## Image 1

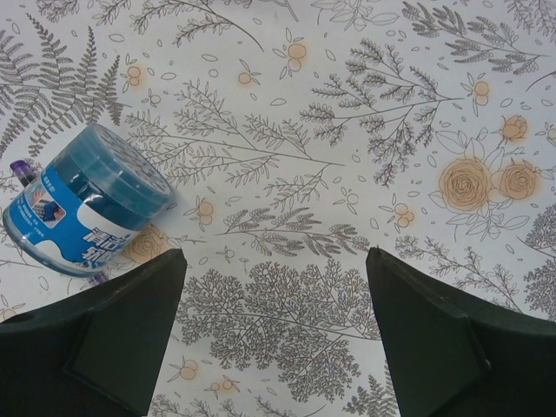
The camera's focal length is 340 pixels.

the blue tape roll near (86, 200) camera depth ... 17.9 cm
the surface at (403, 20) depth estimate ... 24.6 cm
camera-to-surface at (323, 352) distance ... 25.2 cm
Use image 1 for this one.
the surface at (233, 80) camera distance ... 24.3 cm
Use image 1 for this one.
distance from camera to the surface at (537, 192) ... 25.3 cm
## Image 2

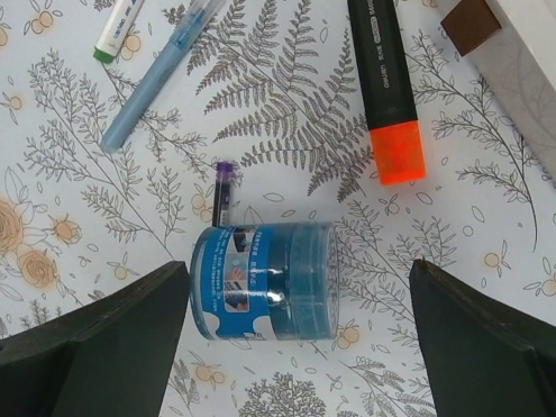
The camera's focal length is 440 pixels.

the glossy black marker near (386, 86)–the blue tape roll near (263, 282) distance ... 12.2 cm
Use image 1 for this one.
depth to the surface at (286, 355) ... 25.1 cm
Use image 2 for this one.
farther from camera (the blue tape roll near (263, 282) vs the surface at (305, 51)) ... the surface at (305, 51)
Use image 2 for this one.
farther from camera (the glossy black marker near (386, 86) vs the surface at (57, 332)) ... the glossy black marker near (386, 86)
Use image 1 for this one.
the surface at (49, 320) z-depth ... 7.1 cm
